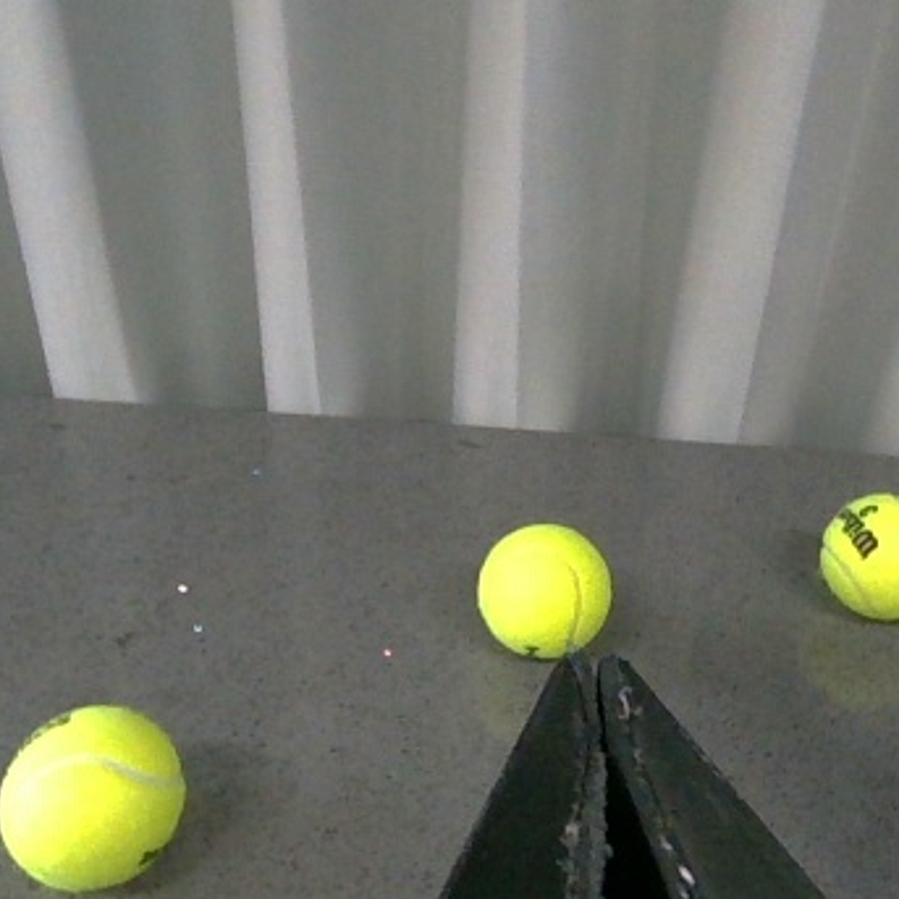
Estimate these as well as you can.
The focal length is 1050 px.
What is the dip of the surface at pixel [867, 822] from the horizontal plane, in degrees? 0 degrees
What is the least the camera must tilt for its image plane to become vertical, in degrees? 29 degrees
